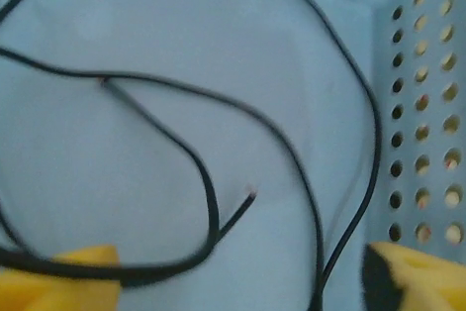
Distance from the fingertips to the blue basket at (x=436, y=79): one hundred thirty-five millimetres.
